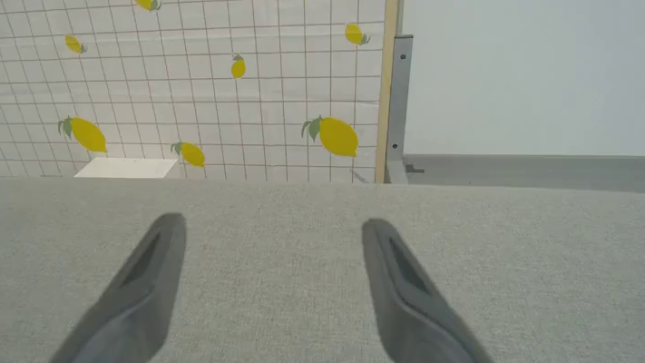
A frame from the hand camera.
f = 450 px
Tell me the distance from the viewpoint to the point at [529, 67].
Approximately 1055 millimetres.
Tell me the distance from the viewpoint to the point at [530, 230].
Approximately 400 millimetres.
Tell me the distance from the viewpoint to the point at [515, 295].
Approximately 326 millimetres.
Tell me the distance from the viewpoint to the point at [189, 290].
Approximately 317 millimetres.
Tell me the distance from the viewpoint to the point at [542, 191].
Approximately 467 millimetres.
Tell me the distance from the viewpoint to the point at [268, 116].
Approximately 952 millimetres.
